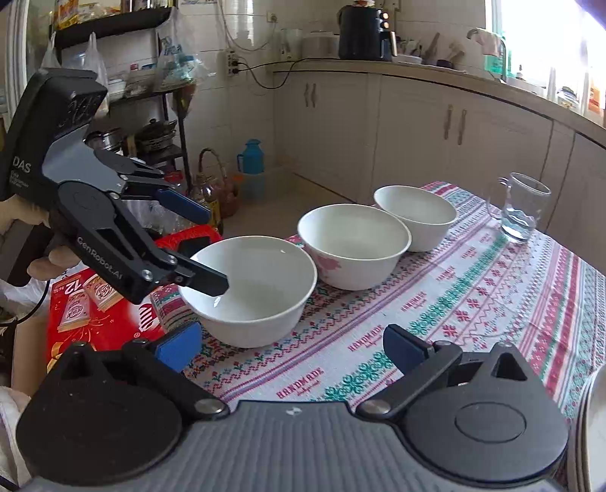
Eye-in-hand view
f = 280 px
Prompt: Please report how much more distance separates the camera from the surface at column 108, row 329 than from the patterned tablecloth at column 474, row 303.
Response: Roughly 0.124 m.

Prompt: Please compare the surface at column 250, row 123 and the surface at column 420, row 393 and say which is nearer to the camera.
Response: The surface at column 420, row 393.

Prompt: What distance separates the surface at column 353, row 74 from the camera?
Response: Roughly 1.094 m.

Prompt: I need to know if the surface at column 165, row 183 is closer than 0.11 m to the camera. (Y/N)
Response: N.

Prompt: Estimate the camera's range to the surface at column 469, row 173.
Response: Roughly 0.873 m.

